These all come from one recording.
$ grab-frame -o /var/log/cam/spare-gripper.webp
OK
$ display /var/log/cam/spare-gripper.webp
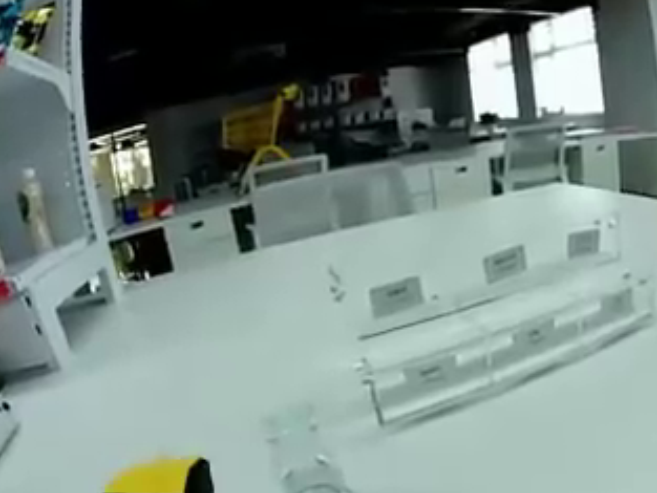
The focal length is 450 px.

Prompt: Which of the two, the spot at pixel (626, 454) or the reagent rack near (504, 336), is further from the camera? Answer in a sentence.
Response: I think the reagent rack near (504, 336).

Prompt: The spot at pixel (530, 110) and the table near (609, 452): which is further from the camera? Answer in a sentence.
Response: The spot at pixel (530, 110) lies farther out.

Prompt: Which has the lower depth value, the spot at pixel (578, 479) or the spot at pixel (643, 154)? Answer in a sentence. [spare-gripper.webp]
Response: Pretty sure it's the spot at pixel (578, 479).

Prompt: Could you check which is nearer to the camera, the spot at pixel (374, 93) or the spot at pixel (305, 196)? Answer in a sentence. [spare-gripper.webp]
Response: I'd say the spot at pixel (305, 196).

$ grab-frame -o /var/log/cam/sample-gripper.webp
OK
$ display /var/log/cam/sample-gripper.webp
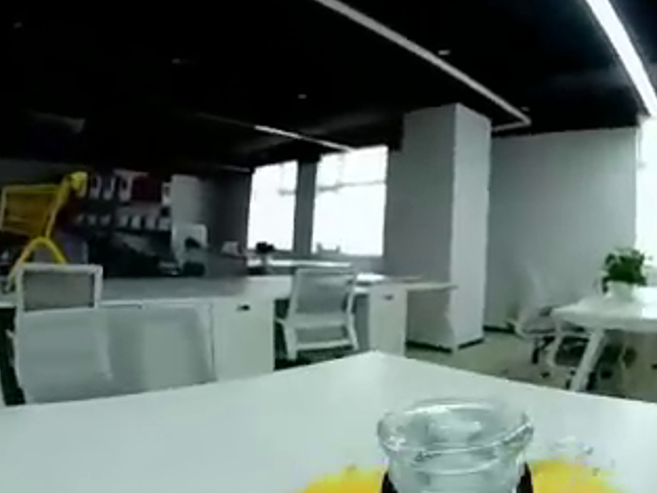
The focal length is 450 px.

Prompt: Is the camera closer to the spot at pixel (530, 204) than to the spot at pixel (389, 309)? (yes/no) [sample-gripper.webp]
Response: no

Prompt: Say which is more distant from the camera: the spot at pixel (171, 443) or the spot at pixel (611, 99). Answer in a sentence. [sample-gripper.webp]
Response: That's the spot at pixel (611, 99).

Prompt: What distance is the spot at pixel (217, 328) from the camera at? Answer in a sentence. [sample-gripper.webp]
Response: The spot at pixel (217, 328) sits about 2.34 m away.

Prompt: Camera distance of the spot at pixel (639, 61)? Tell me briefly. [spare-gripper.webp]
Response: Depth: 3.29 m.

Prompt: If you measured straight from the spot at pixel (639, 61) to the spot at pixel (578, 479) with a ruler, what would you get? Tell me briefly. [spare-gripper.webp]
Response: About 4.59 m, straight-line.

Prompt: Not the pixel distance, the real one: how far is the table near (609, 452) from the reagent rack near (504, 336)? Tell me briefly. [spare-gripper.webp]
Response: Roughly 0.15 m.

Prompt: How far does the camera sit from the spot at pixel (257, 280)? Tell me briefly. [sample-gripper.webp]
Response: Estimated at 3.64 m.

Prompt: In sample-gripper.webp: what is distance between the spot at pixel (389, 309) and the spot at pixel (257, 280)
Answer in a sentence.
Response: It comes to 1.14 m.

